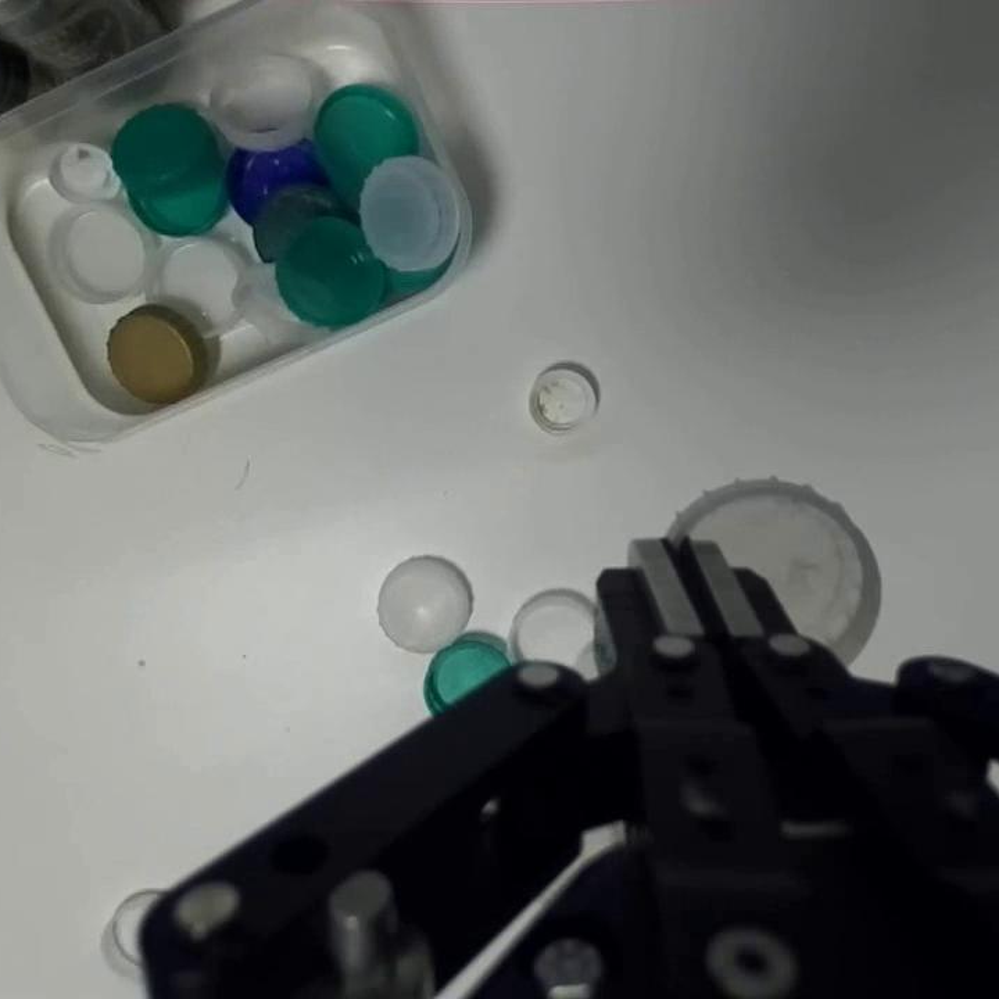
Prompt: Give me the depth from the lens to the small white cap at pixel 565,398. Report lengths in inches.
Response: Roughly 15.6 in.

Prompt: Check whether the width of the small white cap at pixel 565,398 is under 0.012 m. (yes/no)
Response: No.

